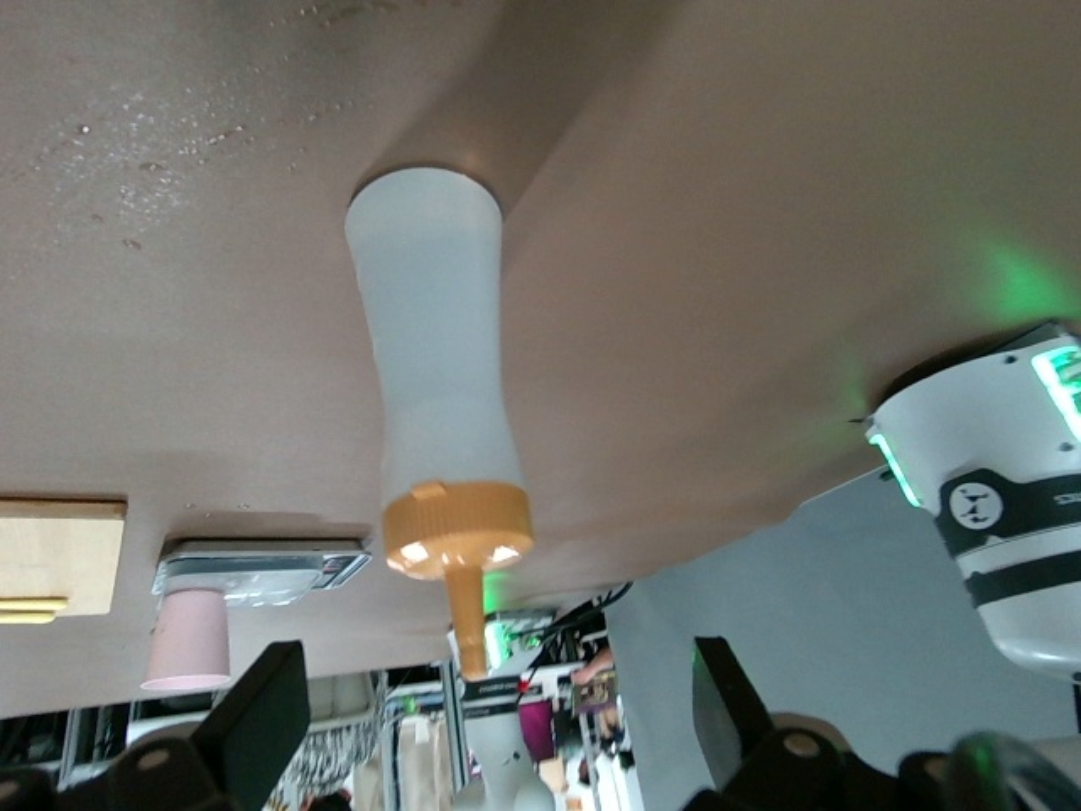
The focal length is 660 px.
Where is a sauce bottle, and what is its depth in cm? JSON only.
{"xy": [431, 406], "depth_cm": 23.3}
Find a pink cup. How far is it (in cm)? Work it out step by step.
Location: (186, 639)
Edge pixels: (184, 590), (184, 691)
Apparent size = 691 − 590 = 101 px
Real size ≈ 9.4 cm
Depth = focal length × real size / apparent size = 660 × 9.4 / 101 = 61.4 cm
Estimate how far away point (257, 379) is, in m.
0.400
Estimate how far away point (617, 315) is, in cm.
40.3
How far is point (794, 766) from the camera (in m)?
0.098
